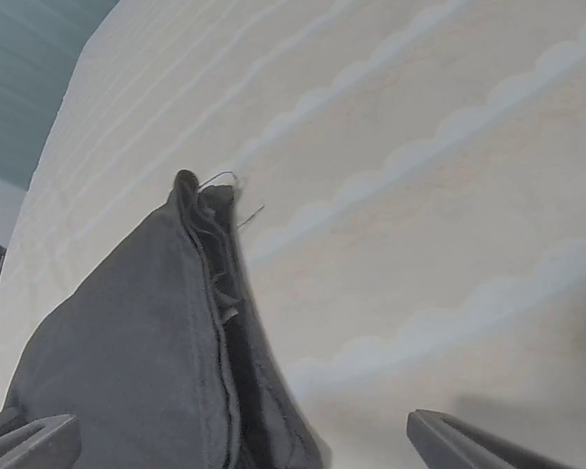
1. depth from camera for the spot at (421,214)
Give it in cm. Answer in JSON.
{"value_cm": 15.1}
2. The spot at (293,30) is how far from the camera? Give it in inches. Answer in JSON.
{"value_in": 10.4}
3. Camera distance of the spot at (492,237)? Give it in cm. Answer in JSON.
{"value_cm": 13.1}
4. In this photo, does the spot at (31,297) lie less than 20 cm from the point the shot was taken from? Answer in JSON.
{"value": false}
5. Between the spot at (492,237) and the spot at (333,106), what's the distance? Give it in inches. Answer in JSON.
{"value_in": 4.6}
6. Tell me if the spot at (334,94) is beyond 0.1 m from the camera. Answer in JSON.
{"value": true}
